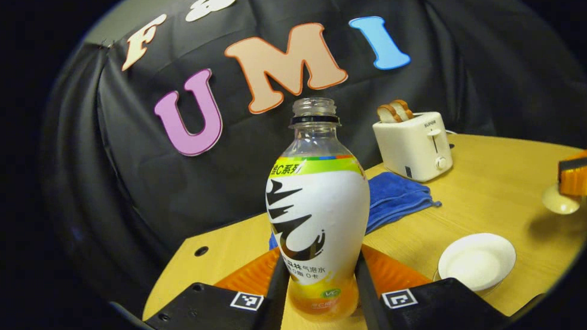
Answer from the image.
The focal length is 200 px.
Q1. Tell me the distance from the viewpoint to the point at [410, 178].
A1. 0.382m.

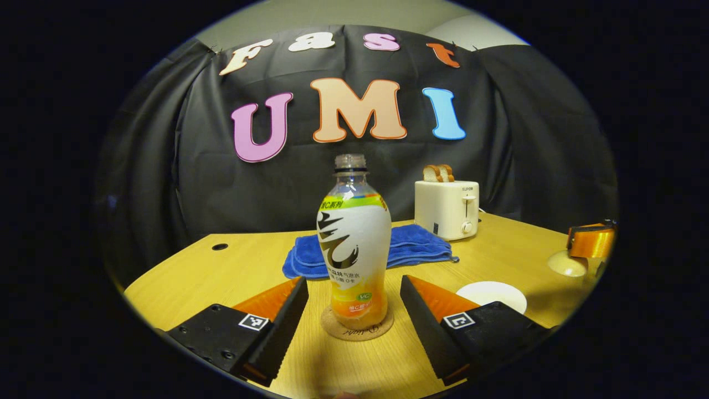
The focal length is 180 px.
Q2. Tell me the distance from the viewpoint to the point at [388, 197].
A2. 0.645m.

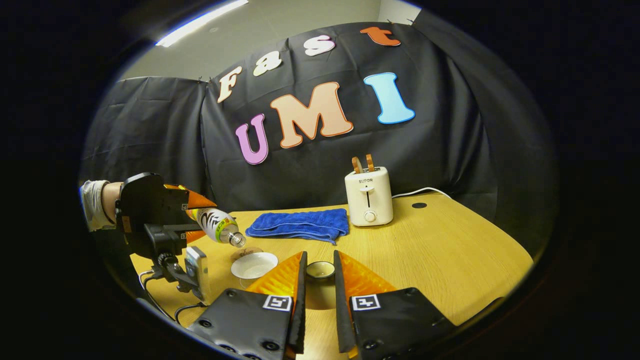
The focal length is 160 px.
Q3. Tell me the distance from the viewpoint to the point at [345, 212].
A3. 0.552m.

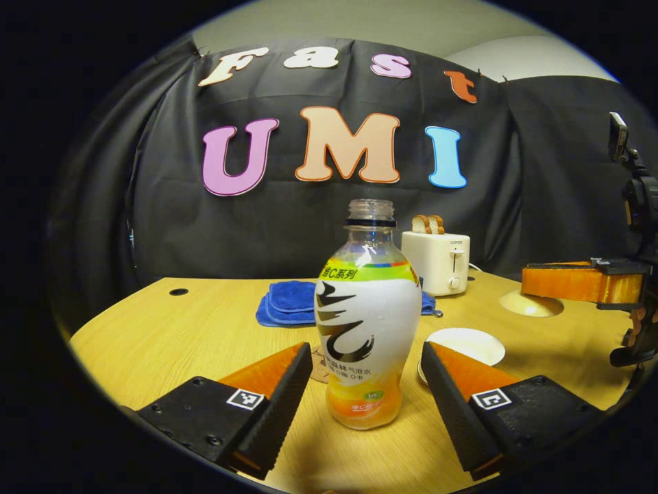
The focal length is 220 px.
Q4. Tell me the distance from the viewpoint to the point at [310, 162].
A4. 0.643m.

